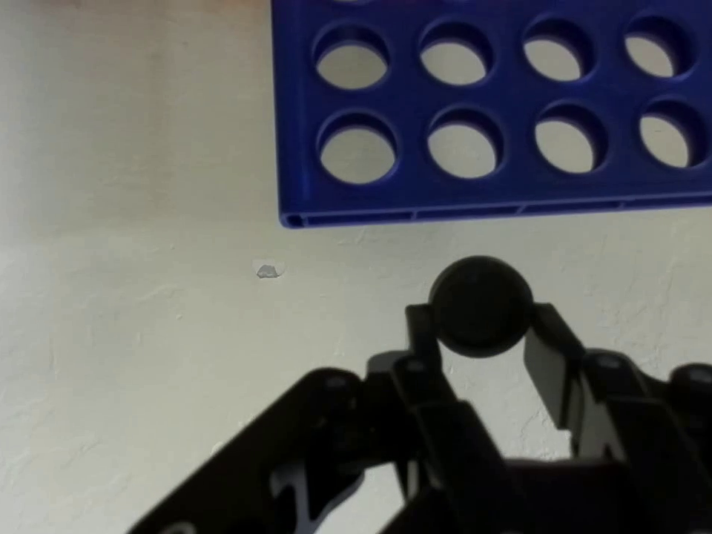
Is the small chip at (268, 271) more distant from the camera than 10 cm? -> yes
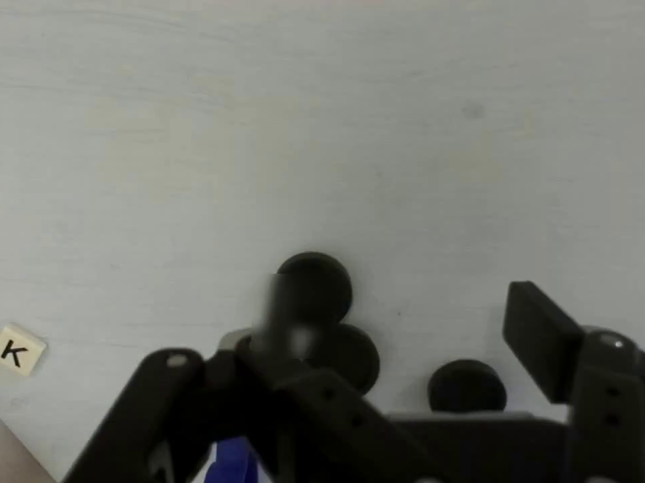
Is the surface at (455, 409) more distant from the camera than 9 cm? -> yes
